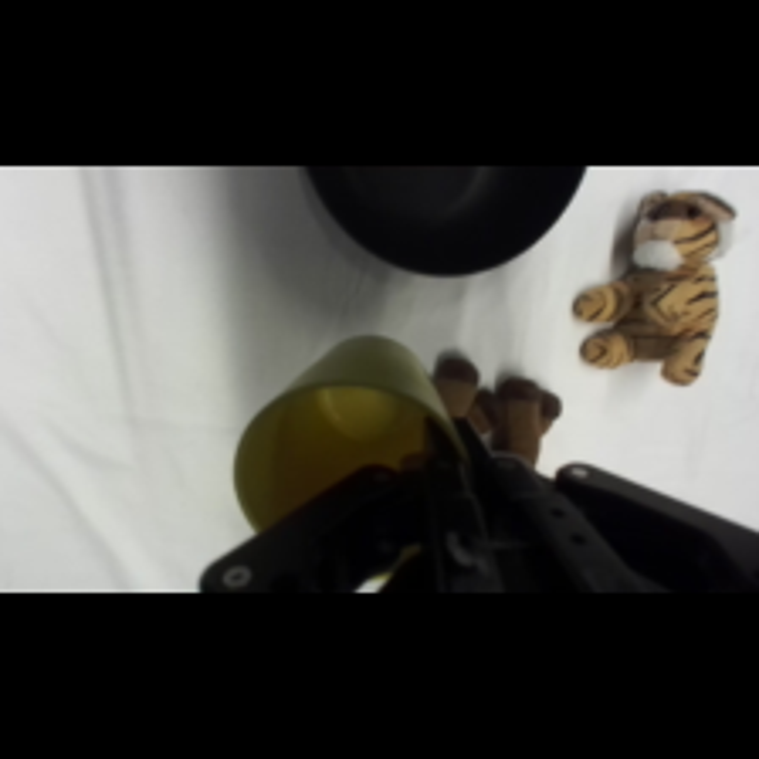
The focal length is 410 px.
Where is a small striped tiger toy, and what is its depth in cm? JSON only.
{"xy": [659, 289], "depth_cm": 28.2}
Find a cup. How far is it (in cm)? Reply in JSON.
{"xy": [330, 445], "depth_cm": 19.5}
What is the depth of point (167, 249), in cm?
27.1
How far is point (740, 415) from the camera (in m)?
0.404
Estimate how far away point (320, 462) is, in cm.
18.5
